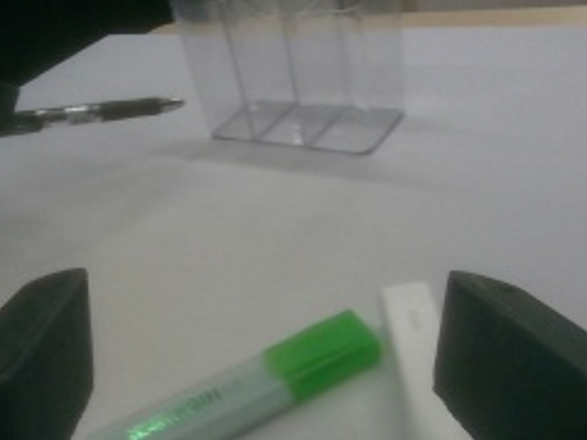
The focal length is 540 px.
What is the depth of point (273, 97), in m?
0.333
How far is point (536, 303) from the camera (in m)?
0.083
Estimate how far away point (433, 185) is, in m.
0.284
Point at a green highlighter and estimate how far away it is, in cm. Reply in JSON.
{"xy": [229, 401], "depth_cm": 19.4}
